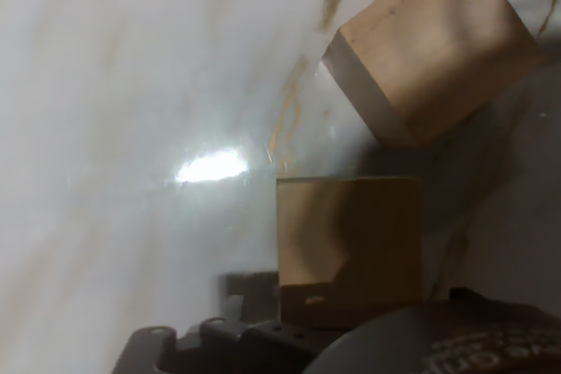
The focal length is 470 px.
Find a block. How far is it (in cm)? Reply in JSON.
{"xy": [347, 219], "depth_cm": 19.0}
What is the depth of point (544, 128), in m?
0.245
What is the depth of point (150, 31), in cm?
24.7
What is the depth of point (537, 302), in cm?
24.8
